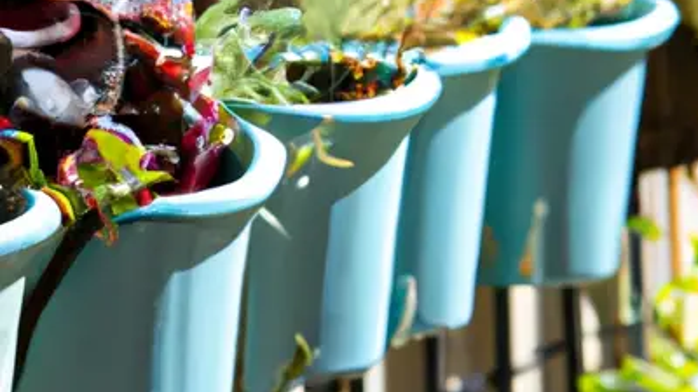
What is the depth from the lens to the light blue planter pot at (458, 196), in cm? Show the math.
Opposite edges: (480, 36), (417, 336)
Physical size across the view: about 14.2 cm
Size in the image = sqrt((480 - 417)^2 + (336 - 36)^2) = 307 px
Focal length: about 4190 px
Depth = focal length * physical size / size in the image = 4190 * 14.2 / 307 = 193.8 cm
